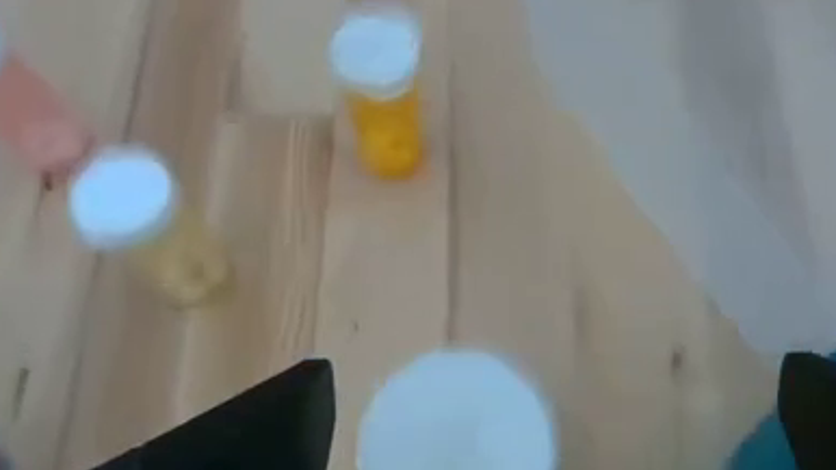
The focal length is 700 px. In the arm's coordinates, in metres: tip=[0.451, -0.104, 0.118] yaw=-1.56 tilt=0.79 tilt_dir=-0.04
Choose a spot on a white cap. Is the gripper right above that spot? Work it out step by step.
White cap: pixel (455, 429)
Spot straight below the gripper: (524, 452)
Gap right in the picture ≈ -0.015 m
Gap up in the picture ≈ 0.005 m
Picture right, in the arm's axes = (cos(yaw), sin(yaw)) = (cos(-1.56), sin(-1.56)) = (0.011, -1.000)
Picture up, in the arm's axes = (-sin(yaw), cos(yaw)) = (1.000, 0.011)
Move = gap right · picture right + gap up · picture up = -0.015 · (0.011, -1.000) + 0.005 · (1.000, 0.011) = (0.005, 0.015) m
Goal = tip + move = (0.451, -0.104) + (0.005, 0.015) = (0.456, -0.089) m
Distance to move = √(0.005² + 0.015²) = 0.016 m
Lined up (within 0.02 m)? 0.016 < 0.02, so yes
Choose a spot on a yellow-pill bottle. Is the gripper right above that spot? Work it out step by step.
Yellow-pill bottle: pixel (375, 48)
Spot straight below the gripper: (524, 452)
Gap right in the picture ≈ -0.041 m
Gap up in the picture ≈ 0.117 m
Picture right, in the arm's axes = (cos(yaw), sin(yaw)) = (cos(-1.56), sin(-1.56)) = (0.011, -1.000)
Picture up, in the arm's axes = (-sin(yaw), cos(yaw)) = (1.000, 0.011)
Move = gap right · picture right + gap up · picture up = -0.041 · (0.011, -1.000) + 0.117 · (1.000, 0.011) = (0.117, 0.042) m
Goal = tip + move = (0.451, -0.104) + (0.117, 0.042) = (0.568, -0.062) m
Distance to move = √(0.117² + 0.042²) = 0.124 m
Lined up (within 0.02 m)? 0.124 ≥ 0.02, so no
